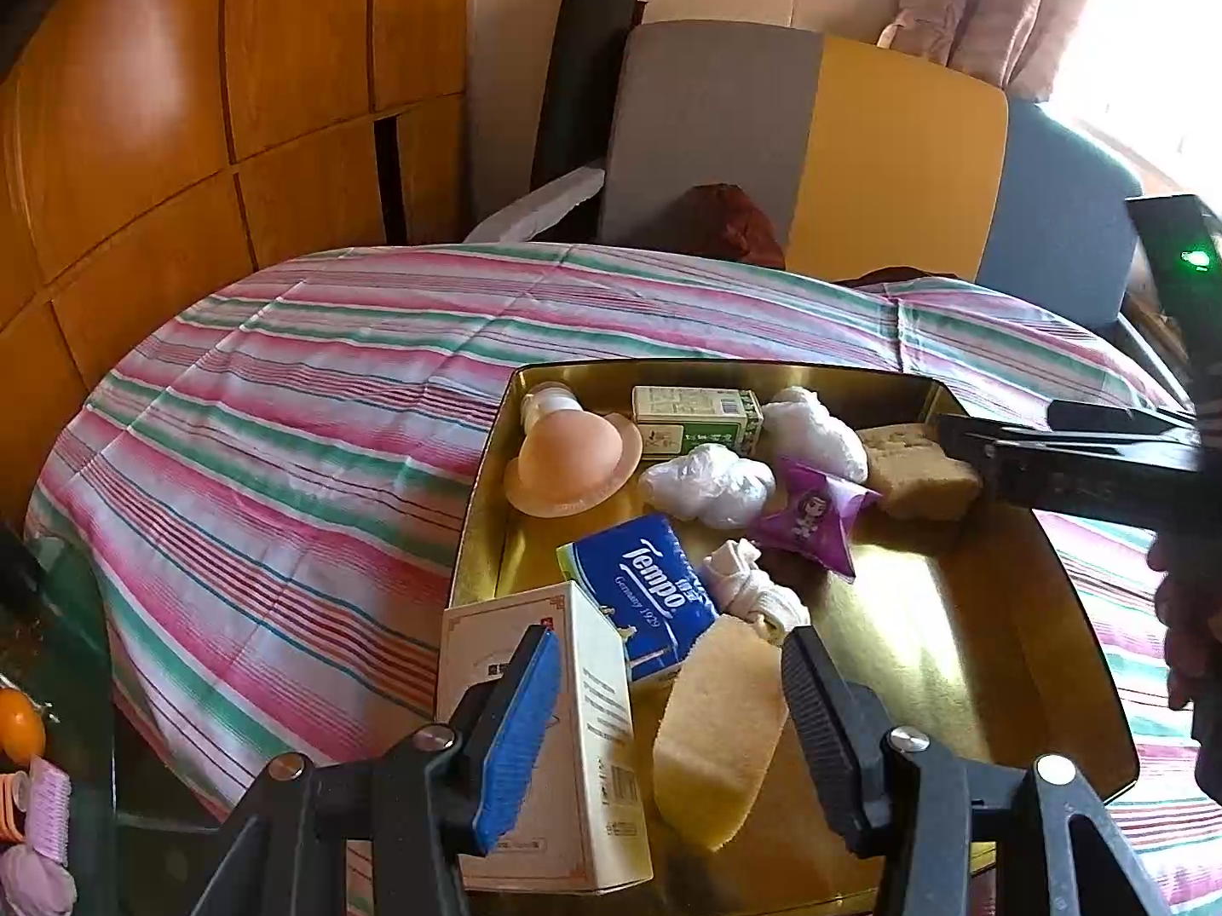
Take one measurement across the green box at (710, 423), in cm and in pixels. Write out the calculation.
Physical span ≈ 6.8 cm
Opposite edges: (636, 423), (760, 423)
Apparent span = 760 - 636 = 124 px
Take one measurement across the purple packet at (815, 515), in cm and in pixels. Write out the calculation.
Physical span ≈ 4.1 cm
Opposite edges: (801, 555), (831, 474)
Apparent span = √((831 - 801)² + (555 - 474)²) = 86 px
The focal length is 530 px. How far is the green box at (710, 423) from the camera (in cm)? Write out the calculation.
Distance from the camera = focal length · physical span / apparent span = 530 · 6.8 / 124 = 29.1 cm
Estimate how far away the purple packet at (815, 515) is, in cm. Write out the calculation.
Distance from the camera = focal length · physical span / apparent span = 530 · 4.1 / 86 = 25.3 cm
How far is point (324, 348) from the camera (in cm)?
38.6
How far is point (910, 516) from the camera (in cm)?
28.1
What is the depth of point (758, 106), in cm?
76.0
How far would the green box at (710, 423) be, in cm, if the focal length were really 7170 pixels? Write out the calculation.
Distance from the camera = focal length · physical span / apparent span = 7170 · 6.8 / 124 = 393.2 cm
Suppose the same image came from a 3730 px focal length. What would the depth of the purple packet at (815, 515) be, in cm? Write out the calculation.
Distance from the camera = focal length · physical span / apparent span = 3730 · 4.1 / 86 = 177.8 cm
